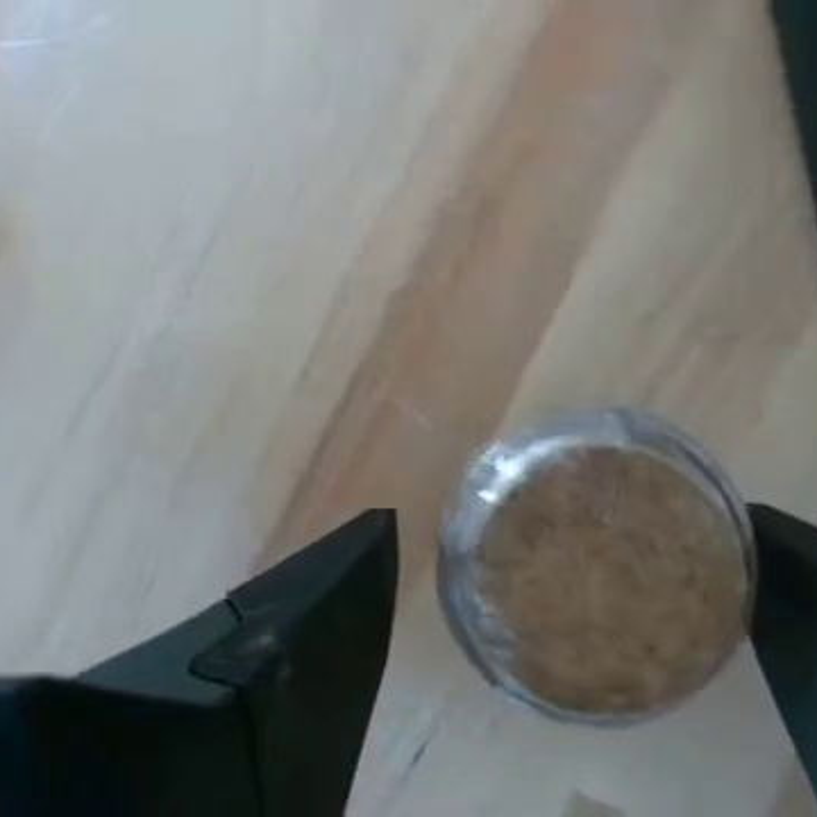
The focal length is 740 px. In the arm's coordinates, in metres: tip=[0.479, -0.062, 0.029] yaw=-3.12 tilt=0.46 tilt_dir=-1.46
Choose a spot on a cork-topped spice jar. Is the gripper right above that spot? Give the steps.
Cork-topped spice jar: at (593, 536)
Going straight down, the gripper lands at: (558, 543)
Offset right in the picture: about 0.003 m
Offset up in the picture: about 0.002 m
Picture right, in the arm's axes = (cos(yaw), sin(yaw)) = (cos(-3.12), sin(-3.12)) = (-1.000, -0.022)
Picture up, in the arm's axes = (-sin(yaw), cos(yaw)) = (0.022, -1.000)
Move = offset right * picture right + offset up * picture up = 0.003 * (-1.000, -0.022) + 0.002 * (0.022, -1.000) = (-0.003, -0.002) m
Goal = tip + move = (0.479, -0.062) + (-0.003, -0.002) = (0.476, -0.064) m
Length of the move = sqrt((-0.003)^2 + (-0.002)^2) = 0.004 m
Lined up (within 0.02 m)? 0.004 < 0.02, so yes
